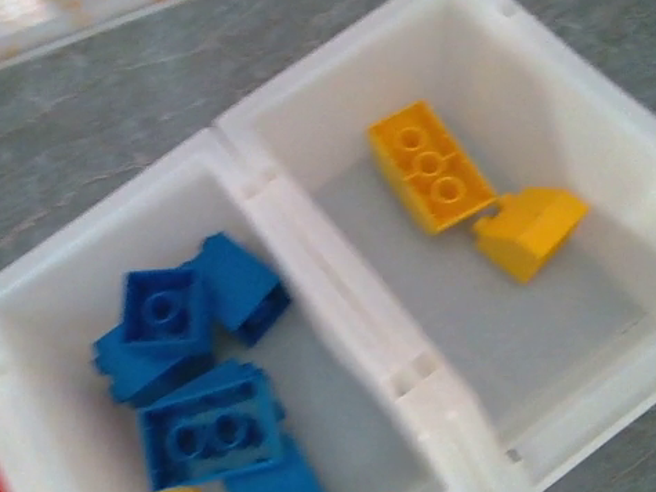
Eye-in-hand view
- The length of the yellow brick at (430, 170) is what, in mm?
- roughly 62mm
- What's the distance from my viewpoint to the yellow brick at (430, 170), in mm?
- roughly 255mm
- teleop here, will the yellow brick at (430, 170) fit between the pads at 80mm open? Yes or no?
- yes
